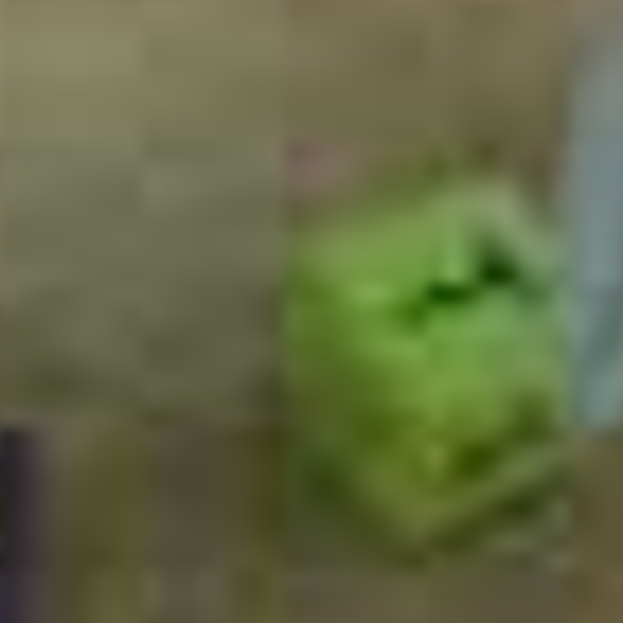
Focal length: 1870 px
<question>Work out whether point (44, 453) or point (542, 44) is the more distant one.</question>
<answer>Point (542, 44)</answer>
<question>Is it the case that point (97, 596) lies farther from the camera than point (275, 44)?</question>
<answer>No</answer>
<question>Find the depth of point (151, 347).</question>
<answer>Approximately 293 mm</answer>
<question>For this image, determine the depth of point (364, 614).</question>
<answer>Approximately 270 mm</answer>
